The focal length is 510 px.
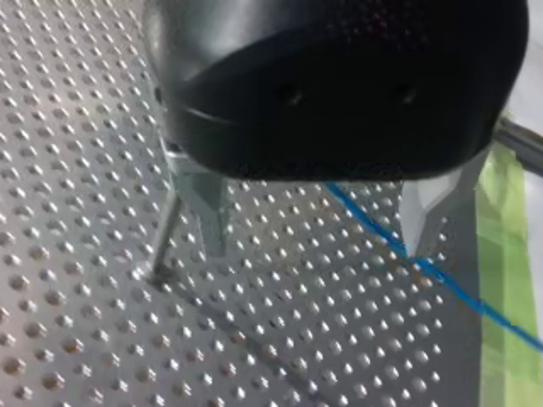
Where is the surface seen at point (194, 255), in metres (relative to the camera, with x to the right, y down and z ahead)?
(-0.049, 0.033, 0.326)

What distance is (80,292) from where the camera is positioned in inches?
11.36

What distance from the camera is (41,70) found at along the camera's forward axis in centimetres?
37.2

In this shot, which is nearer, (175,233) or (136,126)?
(175,233)

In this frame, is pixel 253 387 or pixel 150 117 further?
pixel 150 117

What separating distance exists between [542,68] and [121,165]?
55.8cm

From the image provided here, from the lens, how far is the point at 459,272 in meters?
0.39

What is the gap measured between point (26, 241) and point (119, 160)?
0.08 m

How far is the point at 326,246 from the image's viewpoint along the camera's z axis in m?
0.36

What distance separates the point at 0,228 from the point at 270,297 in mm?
161

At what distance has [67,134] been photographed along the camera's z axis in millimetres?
343

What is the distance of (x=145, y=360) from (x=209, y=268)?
7.0 centimetres

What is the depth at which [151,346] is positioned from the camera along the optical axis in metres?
0.28

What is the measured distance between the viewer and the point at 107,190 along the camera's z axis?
1.081 feet

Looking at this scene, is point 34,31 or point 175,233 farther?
point 34,31

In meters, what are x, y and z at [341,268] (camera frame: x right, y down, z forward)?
(0.049, 0.046, 0.357)

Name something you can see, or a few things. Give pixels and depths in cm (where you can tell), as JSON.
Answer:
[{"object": "cable", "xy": [455, 284]}, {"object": "upright post", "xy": [165, 243], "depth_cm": 28.2}]

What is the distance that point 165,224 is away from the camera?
0.879 feet
